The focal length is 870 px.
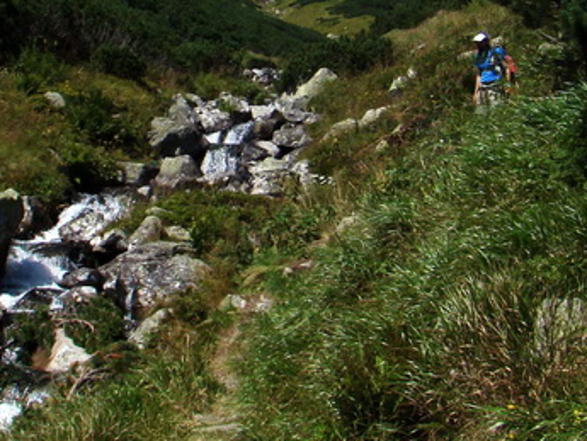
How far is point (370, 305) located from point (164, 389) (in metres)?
1.73

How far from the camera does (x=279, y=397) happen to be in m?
5.63

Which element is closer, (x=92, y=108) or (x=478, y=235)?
(x=478, y=235)

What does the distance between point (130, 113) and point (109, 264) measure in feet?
26.0

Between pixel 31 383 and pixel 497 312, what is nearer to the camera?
pixel 497 312

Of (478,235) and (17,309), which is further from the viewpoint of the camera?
(17,309)

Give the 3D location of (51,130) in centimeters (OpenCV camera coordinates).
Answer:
(-481, -179, 1684)

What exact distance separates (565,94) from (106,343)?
17.5 ft

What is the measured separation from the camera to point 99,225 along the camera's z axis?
553 inches

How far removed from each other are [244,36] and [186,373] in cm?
3624

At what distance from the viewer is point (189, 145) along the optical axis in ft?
61.7

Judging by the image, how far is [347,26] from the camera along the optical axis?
6281 centimetres

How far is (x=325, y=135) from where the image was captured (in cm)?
1631

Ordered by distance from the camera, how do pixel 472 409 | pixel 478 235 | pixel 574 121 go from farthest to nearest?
pixel 574 121
pixel 478 235
pixel 472 409

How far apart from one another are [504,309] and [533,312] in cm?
14

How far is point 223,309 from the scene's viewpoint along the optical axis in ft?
27.1

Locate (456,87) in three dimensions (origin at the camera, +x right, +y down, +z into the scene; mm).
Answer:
(2315, -1916, 12458)

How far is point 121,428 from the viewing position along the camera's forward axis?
5.67 m

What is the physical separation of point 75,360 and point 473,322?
5.70m

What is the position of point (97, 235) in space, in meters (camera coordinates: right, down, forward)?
(-3.07, 0.23, 13.49)

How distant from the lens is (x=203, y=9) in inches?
1683

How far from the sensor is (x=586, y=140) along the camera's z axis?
654 centimetres

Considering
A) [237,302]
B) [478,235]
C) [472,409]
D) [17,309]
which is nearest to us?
[472,409]
